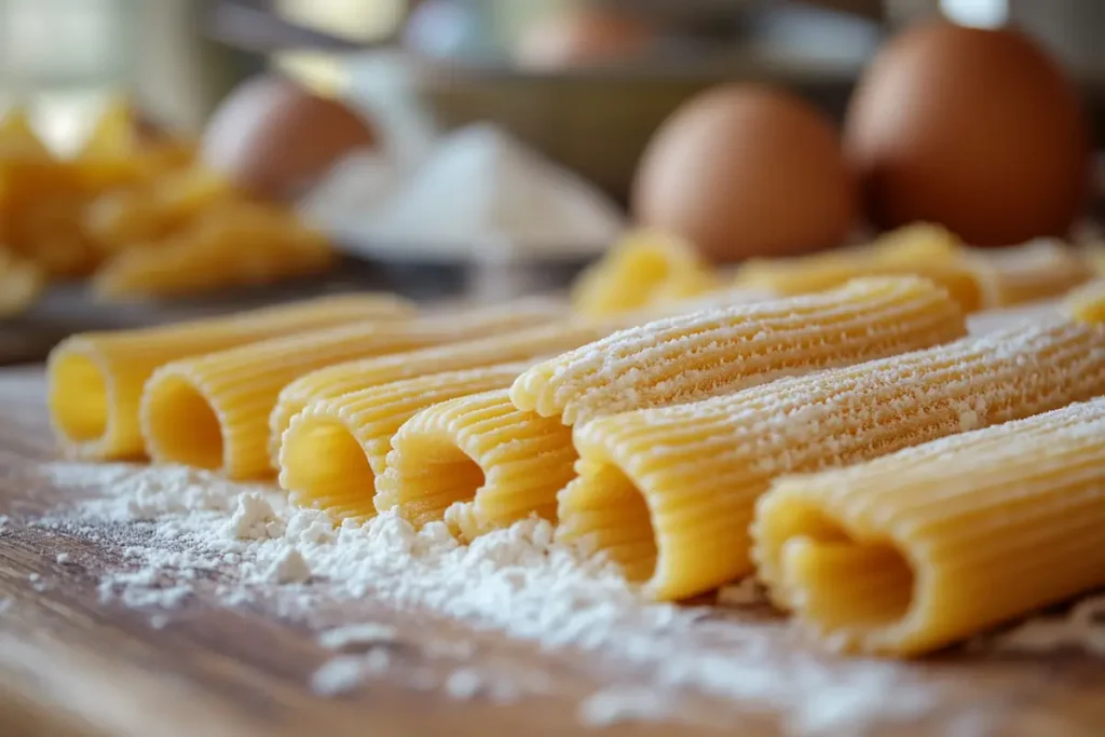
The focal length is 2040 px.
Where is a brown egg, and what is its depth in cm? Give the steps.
Pixel: (969, 135)
Edge pixels: (857, 91), (1087, 183)
Apparent size = sqrt((1087 - 857)^2 + (183 - 91)^2) = 248 px
Physical size ≈ 4.5 cm
Distance = focal length * physical size / apparent size = 2040 * 4.5 / 248 = 37.0 cm
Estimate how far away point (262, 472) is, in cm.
23.6
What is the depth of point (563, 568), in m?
0.196
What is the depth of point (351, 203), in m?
0.396
